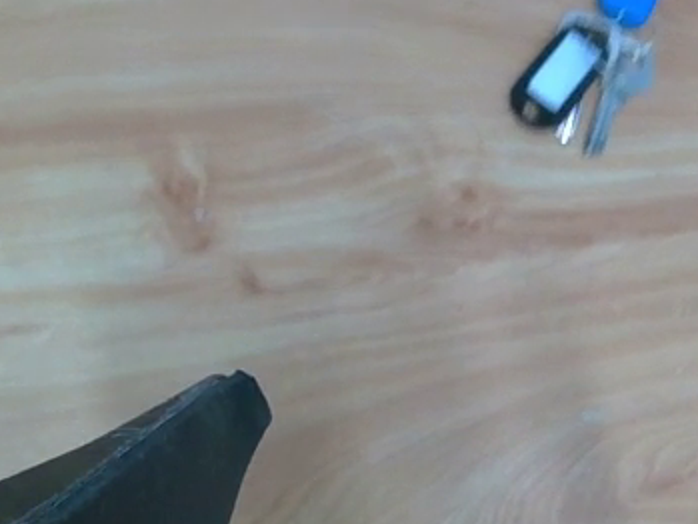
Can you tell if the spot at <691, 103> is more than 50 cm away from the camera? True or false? False
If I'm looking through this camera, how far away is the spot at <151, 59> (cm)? 29.3 cm
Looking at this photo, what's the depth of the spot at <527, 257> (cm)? 29.1 cm
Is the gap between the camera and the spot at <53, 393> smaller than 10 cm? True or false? False
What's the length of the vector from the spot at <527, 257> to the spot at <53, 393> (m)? 0.151 m
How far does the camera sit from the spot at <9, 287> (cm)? 26.6 cm
